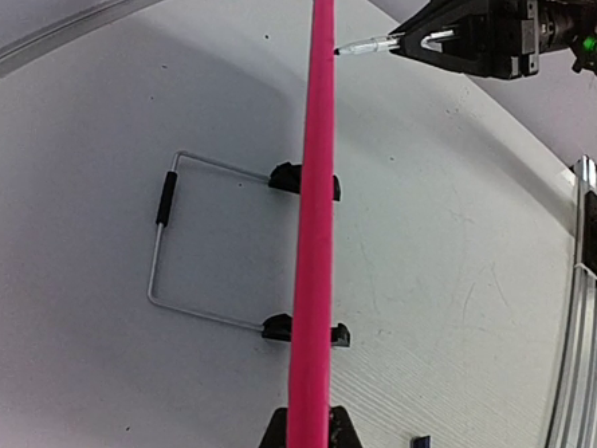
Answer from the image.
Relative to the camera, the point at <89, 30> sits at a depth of 0.480 m.
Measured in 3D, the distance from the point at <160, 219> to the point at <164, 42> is 0.253 m.
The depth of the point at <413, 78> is 0.687 m.
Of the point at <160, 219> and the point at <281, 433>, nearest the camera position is the point at <281, 433>.
